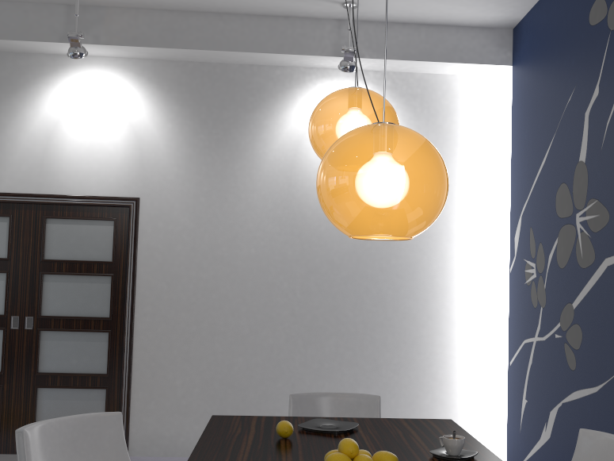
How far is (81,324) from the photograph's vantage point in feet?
18.6

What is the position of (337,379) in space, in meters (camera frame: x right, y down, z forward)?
(0.25, 1.21, 5.68)

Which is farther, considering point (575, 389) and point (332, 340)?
point (332, 340)

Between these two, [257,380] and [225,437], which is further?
[257,380]

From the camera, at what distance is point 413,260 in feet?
19.0

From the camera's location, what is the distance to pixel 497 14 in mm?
5366

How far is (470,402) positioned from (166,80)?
363 centimetres

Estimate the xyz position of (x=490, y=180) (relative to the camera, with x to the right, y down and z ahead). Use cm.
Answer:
(154, -42, 585)

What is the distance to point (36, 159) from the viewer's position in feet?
18.8

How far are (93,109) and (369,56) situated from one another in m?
2.27

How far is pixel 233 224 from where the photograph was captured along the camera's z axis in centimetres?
575

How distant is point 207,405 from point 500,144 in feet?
10.6

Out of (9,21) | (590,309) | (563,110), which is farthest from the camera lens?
(9,21)

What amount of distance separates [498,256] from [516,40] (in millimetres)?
1736

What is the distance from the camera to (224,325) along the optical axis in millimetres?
5687

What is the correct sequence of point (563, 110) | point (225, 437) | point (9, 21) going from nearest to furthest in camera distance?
point (225, 437), point (563, 110), point (9, 21)

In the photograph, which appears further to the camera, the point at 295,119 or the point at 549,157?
the point at 295,119

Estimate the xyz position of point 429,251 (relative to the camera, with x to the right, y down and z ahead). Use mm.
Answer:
(1012, 171, 5789)

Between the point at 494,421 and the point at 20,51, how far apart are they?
4877mm

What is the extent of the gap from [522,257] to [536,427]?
123 cm

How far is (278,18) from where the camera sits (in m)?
5.59

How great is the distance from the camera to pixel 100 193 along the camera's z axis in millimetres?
5736

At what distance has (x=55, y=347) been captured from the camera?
5665mm
